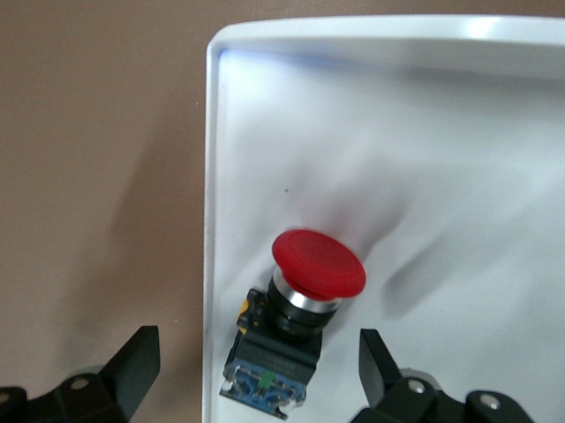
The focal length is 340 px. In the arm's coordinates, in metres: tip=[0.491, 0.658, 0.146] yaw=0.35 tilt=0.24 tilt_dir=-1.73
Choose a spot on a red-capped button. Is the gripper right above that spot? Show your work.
Red-capped button: pixel (319, 266)
Going straight down, the gripper lands at: (262, 336)
Error right in the picture ≈ 0.026 m
Error up in the picture ≈ 0.037 m
Picture right, in the arm's axes = (cos(yaw), sin(yaw)) = (cos(0.35), sin(0.35)) = (0.939, 0.343)
Picture up, in the arm's axes = (-sin(yaw), cos(yaw)) = (-0.343, 0.939)
Move = error right · picture right + error up · picture up = 0.026 · (0.939, 0.343) + 0.037 · (-0.343, 0.939) = (0.012, 0.044) m
Target = tip + move = (0.491, 0.658) + (0.012, 0.044) = (0.503, 0.702) m
Length of the move = √(0.012² + 0.044²) = 0.046 m
Lined up (within 0.02 m)? 0.046 ≥ 0.02, so no
